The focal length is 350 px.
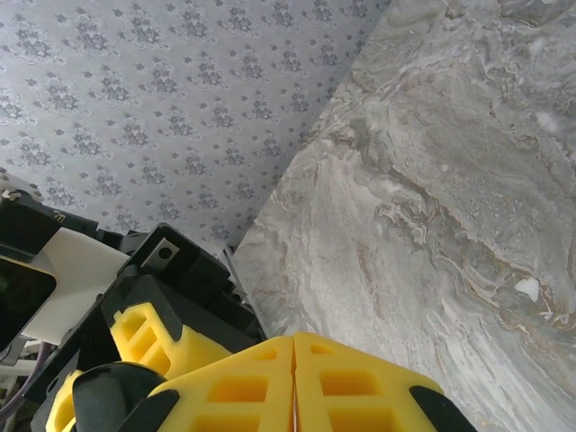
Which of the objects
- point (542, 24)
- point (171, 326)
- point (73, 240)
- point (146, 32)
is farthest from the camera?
point (146, 32)

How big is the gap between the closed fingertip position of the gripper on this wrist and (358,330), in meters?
0.387

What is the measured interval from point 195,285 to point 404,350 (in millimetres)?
301

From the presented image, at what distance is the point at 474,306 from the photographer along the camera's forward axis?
35.2cm

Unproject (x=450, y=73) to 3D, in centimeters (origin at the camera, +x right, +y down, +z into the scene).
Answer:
(23.2, -20.6, 50.1)

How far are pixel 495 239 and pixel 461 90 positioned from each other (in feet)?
0.739

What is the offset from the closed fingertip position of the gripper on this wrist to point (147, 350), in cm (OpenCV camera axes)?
(-5.2, 1.2, 3.1)

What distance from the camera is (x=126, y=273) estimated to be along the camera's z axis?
15.7 cm

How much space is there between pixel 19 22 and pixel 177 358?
678 mm

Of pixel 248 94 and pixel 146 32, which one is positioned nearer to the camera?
pixel 146 32

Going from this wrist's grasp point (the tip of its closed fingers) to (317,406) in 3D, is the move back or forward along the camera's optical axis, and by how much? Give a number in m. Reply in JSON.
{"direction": "back", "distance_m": 0.036}

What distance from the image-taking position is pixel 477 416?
0.314 meters

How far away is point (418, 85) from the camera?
0.541 metres

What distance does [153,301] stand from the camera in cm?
13.1

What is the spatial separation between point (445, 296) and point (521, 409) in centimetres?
11.8

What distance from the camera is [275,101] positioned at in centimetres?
75.5

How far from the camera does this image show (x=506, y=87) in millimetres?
420

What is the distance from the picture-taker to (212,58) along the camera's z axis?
2.209 feet

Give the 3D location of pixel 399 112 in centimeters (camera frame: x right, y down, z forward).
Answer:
(17.4, -16.4, 55.4)

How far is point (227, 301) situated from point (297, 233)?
459mm

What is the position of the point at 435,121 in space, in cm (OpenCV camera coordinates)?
(20.4, -13.2, 48.9)

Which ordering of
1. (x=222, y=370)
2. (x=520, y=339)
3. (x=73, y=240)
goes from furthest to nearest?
(x=520, y=339), (x=73, y=240), (x=222, y=370)

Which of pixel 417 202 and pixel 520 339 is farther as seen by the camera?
pixel 417 202

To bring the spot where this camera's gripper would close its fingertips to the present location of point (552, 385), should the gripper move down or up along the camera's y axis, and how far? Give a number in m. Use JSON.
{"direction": "down", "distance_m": 0.102}

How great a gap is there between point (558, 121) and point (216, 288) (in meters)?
0.386

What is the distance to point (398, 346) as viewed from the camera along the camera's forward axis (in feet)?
1.315
